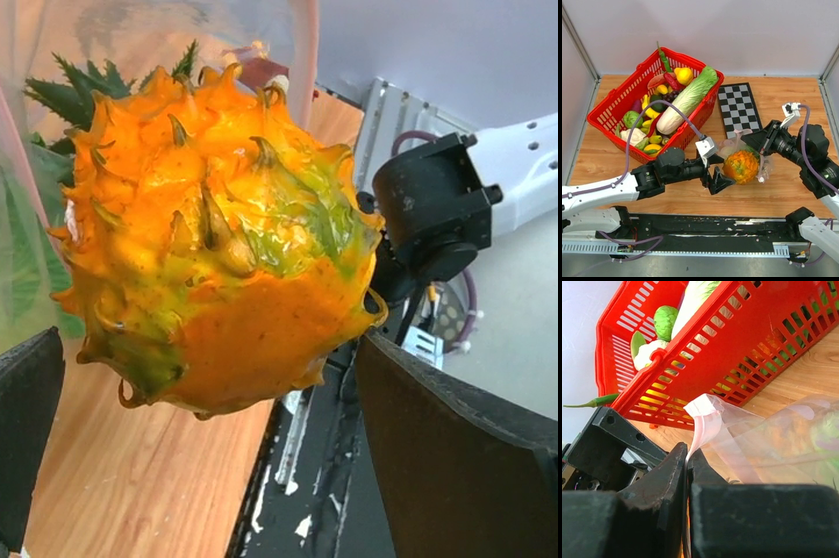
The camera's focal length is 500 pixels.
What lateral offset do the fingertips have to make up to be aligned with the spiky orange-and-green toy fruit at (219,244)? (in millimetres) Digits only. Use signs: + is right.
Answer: 2
